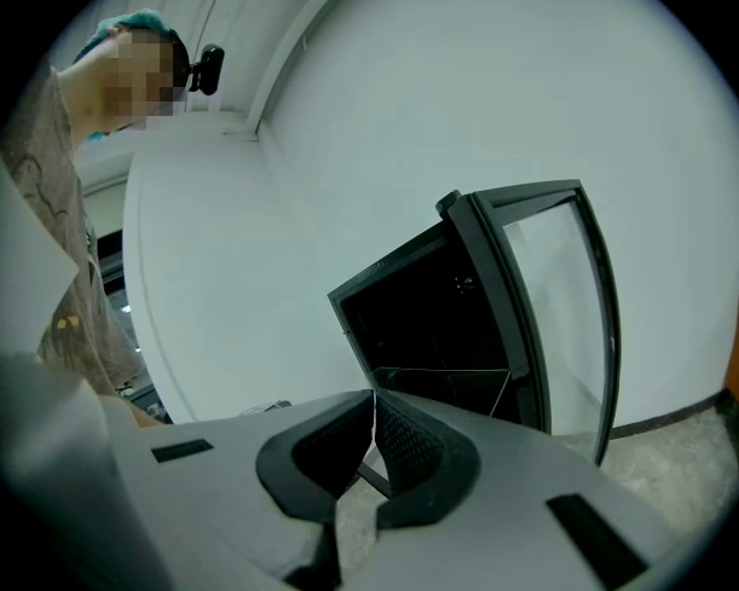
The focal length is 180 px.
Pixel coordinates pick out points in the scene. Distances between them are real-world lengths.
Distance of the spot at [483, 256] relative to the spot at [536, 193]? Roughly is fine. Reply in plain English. The distance is about 15 cm.
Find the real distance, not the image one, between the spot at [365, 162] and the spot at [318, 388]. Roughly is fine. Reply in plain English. Around 115 cm, point to point.
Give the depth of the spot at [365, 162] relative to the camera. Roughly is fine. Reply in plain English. That's 70 cm.
